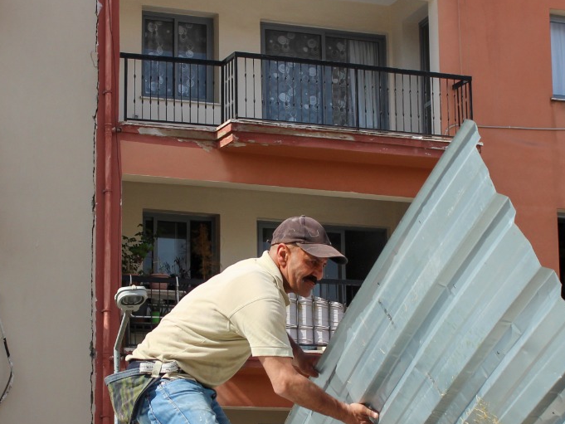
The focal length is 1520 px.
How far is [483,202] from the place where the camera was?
773 centimetres

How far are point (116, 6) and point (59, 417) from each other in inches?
233

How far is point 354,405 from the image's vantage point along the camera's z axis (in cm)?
754

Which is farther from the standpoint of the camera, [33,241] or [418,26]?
[418,26]

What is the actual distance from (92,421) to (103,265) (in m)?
2.15

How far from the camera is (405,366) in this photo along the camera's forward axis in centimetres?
772

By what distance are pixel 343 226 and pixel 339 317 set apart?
104 inches

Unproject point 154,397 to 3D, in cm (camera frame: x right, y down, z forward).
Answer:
(-64, 94, 765)

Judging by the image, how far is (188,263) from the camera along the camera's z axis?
22.9 meters

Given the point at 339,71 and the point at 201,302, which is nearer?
the point at 201,302

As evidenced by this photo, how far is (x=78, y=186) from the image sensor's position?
20.9 metres

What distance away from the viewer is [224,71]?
22.7m

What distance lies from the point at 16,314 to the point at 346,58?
7.33m

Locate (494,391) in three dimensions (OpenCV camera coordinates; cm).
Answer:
(104, 88, 745)

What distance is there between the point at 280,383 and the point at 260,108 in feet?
52.3

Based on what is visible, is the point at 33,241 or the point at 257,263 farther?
the point at 33,241

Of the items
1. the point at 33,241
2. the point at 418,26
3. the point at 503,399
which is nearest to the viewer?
the point at 503,399

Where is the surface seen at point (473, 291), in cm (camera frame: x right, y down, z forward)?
(96, 40, 760)

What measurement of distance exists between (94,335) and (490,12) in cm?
814

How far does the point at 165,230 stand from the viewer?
75.5 ft

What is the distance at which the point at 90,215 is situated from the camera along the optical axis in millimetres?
20799

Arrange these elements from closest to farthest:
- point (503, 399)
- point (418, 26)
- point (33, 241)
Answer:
point (503, 399) < point (33, 241) < point (418, 26)

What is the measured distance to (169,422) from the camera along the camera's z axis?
7.61m
